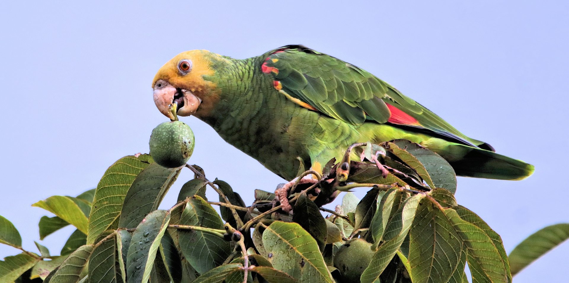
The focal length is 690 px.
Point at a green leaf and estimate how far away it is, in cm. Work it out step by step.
Position in the image: (113, 193)
Edges: (87, 242), (142, 154)
Apparent size = √((142 - 87)² + (242 - 154)²) = 104 px
True size ≈ 8.4 cm
Distance from the camera = focal length · true size / apparent size = 690 · 8.4 / 104 = 55.7 cm
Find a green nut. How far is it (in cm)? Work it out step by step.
Position in the image: (172, 144)
Edges: (163, 166), (181, 122)
Apparent size = √((181 - 163)² + (166 - 122)²) = 48 px
True size ≈ 3.5 cm
Distance from the camera = focal length · true size / apparent size = 690 · 3.5 / 48 = 50.3 cm
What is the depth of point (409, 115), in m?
0.77
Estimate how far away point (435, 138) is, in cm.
74.9
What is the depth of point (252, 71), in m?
0.76
